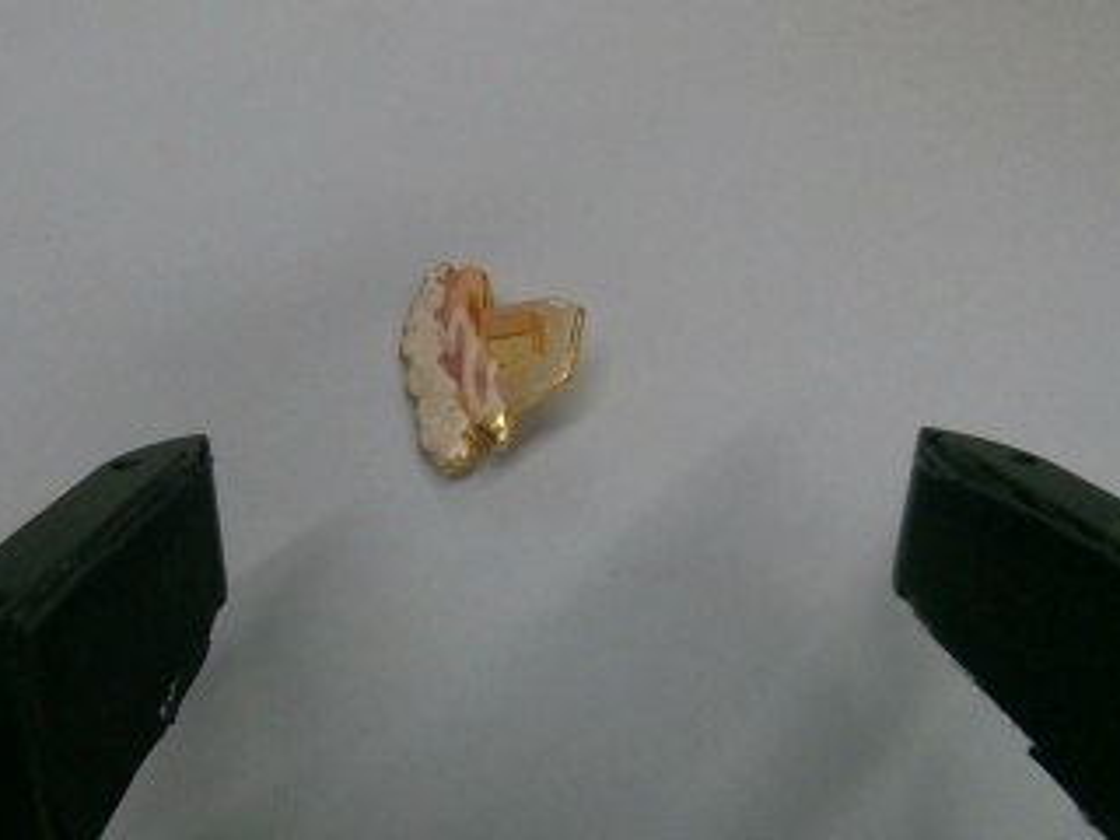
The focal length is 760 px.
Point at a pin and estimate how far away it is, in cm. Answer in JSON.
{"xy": [488, 355], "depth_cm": 12.5}
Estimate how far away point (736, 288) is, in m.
0.144
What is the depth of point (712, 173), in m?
0.160
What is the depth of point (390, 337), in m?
0.137
